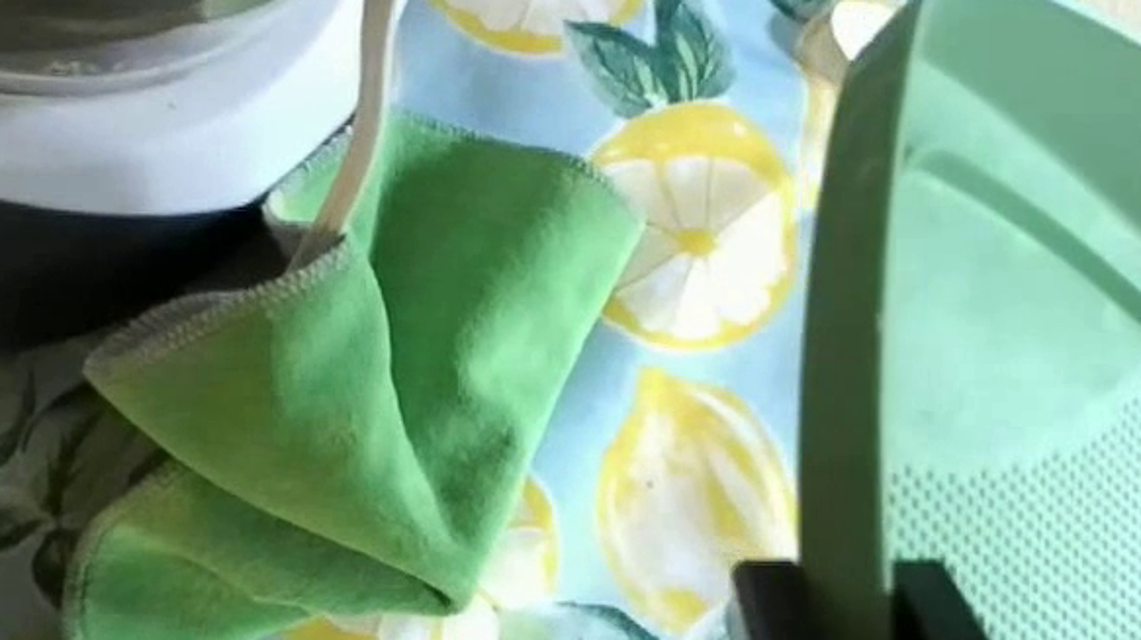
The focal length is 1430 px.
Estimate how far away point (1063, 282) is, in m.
0.229
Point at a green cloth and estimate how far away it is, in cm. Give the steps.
Location: (343, 388)
Edges: (120, 332), (511, 511)
Size in pixels = sqrt((511 - 120)^2 + (511 - 332)^2) = 430 px
Real size ≈ 9.8 cm
Distance = focal length * real size / size in pixels = 1430 * 9.8 / 430 = 32.6 cm
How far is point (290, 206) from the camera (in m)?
0.319
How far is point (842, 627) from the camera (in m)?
0.158
